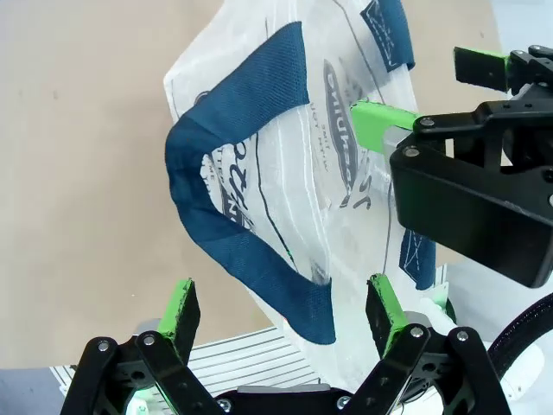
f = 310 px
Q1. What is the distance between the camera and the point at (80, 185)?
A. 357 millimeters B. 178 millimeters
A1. A

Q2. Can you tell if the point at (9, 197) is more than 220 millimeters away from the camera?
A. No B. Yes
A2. B

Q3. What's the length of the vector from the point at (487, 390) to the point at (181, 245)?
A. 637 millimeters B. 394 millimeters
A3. B

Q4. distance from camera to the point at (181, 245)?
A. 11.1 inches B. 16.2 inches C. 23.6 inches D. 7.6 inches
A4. B

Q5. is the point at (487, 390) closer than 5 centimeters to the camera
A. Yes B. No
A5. B

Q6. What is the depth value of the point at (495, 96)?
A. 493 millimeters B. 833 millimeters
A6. A

